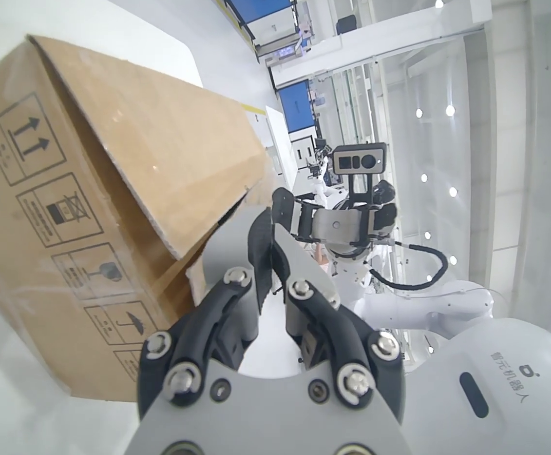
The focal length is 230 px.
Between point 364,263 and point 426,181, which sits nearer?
point 364,263

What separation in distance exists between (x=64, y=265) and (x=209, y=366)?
124mm

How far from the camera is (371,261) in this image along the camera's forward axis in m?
0.388

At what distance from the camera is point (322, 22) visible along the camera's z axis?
4.737m

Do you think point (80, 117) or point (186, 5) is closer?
point (80, 117)

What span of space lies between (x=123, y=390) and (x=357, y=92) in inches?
265.44

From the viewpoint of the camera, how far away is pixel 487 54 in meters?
3.300

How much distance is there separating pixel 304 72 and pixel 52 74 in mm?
5928

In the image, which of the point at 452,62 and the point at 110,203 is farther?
the point at 452,62

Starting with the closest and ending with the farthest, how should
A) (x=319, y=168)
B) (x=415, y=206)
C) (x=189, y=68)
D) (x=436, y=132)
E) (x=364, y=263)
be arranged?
(x=364, y=263)
(x=189, y=68)
(x=319, y=168)
(x=436, y=132)
(x=415, y=206)

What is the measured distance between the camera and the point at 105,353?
15.6 centimetres

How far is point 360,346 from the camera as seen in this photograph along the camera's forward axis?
0.069 meters

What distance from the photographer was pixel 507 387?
0.295 m

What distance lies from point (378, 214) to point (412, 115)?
6.444 m

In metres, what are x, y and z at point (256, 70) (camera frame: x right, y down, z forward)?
(-0.366, -3.099, 4.510)

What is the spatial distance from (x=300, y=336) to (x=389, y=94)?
21.505 feet

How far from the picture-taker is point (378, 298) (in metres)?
0.599

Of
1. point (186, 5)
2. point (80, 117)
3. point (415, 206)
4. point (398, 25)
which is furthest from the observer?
point (415, 206)

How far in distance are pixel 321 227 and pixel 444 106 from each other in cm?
578.0

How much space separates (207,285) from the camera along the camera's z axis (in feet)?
0.343

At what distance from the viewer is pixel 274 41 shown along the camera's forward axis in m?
4.650

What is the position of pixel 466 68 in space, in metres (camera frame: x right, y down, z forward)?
(3.268, -2.722, 3.736)

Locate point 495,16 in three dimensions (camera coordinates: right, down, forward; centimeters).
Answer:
(318.1, -304.2, 292.6)
